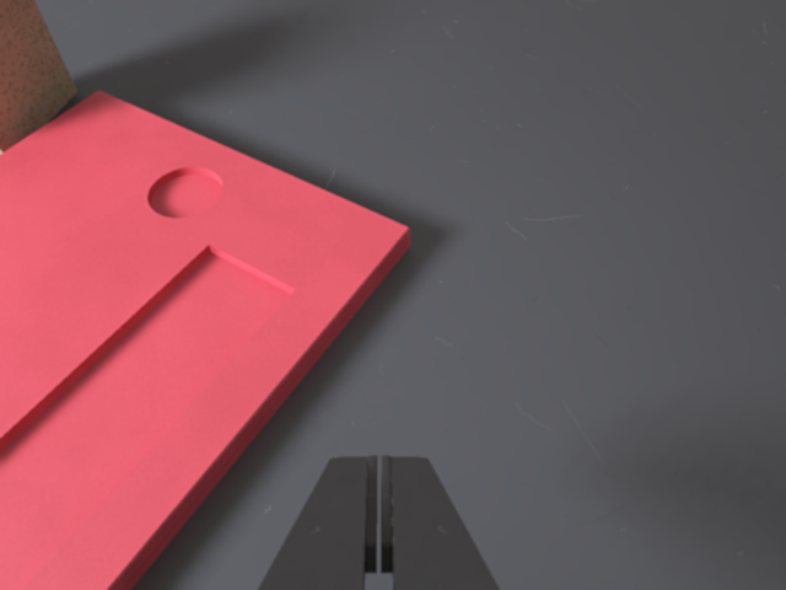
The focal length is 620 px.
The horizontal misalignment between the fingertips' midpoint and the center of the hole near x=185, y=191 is 5.1 inches.
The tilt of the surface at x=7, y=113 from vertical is 0 deg.
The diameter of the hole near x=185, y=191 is 1.0 inches.
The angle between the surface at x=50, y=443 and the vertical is 90 deg.
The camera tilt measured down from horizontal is 52 deg.
